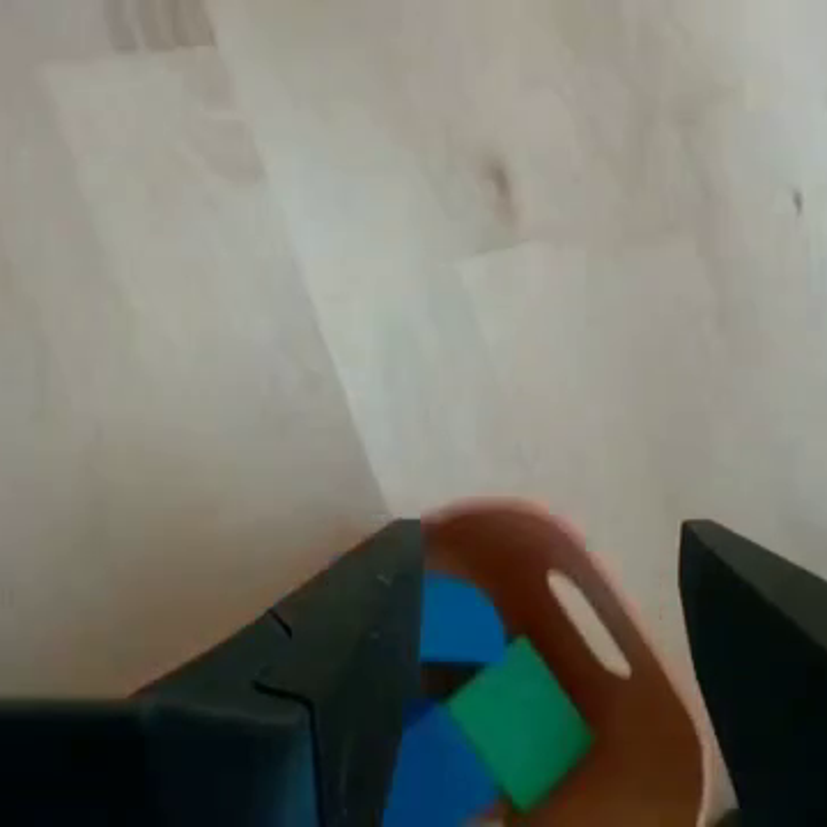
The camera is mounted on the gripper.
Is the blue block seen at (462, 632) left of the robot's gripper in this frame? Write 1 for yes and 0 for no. 1
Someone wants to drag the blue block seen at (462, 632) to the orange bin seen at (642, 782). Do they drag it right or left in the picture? right
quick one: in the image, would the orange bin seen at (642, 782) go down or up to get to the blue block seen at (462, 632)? up
